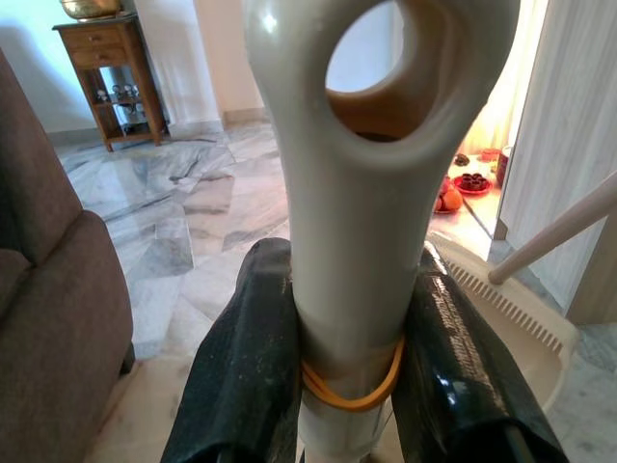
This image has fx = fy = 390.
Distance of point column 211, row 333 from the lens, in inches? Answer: 2.9
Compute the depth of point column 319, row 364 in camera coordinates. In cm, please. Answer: 6.7
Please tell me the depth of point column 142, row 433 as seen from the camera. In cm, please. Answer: 84.2
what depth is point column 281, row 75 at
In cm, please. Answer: 6.7
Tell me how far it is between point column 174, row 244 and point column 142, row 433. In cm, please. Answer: 70.5
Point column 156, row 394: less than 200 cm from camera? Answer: yes
